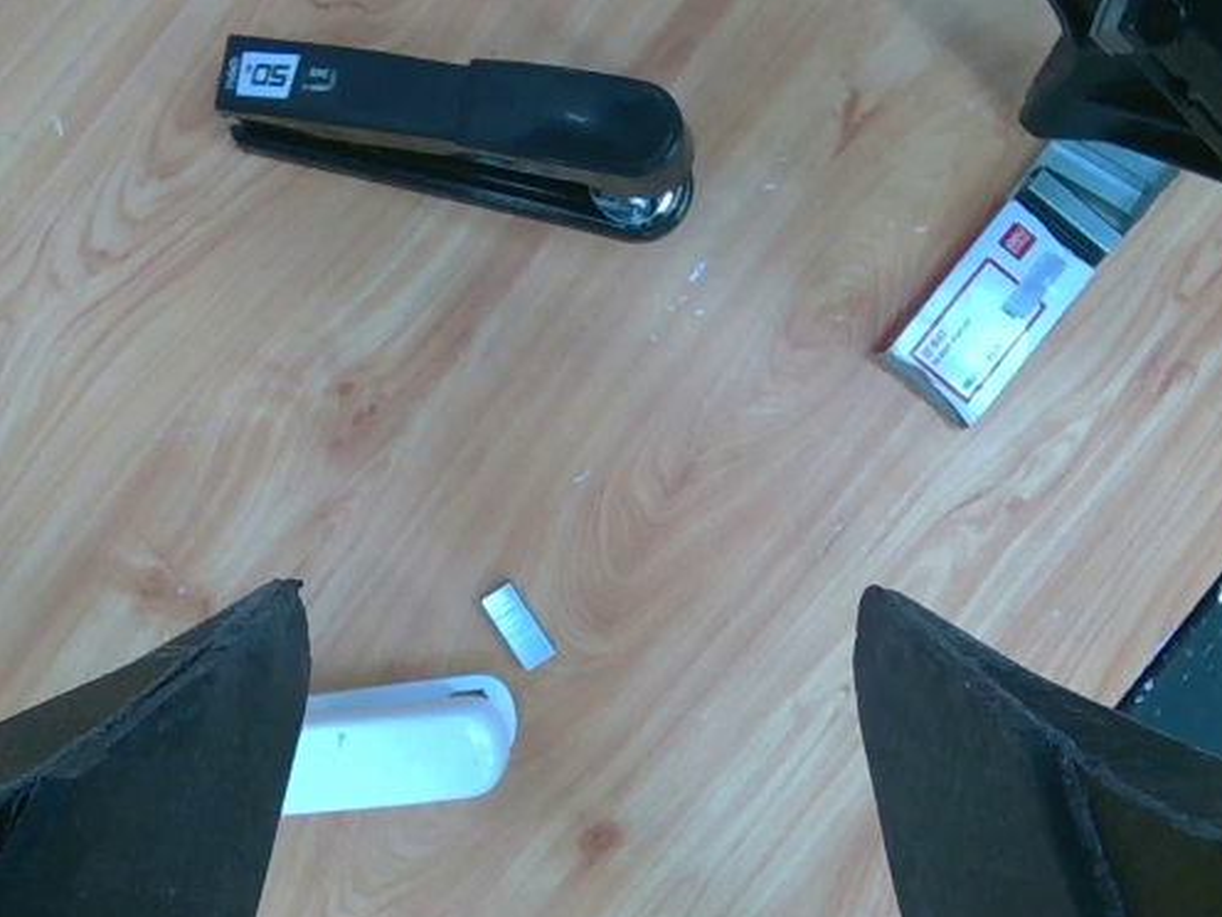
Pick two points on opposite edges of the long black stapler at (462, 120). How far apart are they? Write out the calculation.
Physical size ≈ 14.4 cm
Edge pixels: (226, 64), (691, 174)
Size in the image = √((691 - 226)² + (174 - 64)²) = 478 px
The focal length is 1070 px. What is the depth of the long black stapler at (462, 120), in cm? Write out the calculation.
Distance from the camera = focal length × physical size / size in the image = 1070 × 14.4 / 478 = 32.2 cm
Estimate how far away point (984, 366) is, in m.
0.357
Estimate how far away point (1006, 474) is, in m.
0.370
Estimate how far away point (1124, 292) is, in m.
0.370
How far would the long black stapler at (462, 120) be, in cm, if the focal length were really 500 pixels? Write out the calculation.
Distance from the camera = focal length × physical size / size in the image = 500 × 14.4 / 478 = 15.1 cm
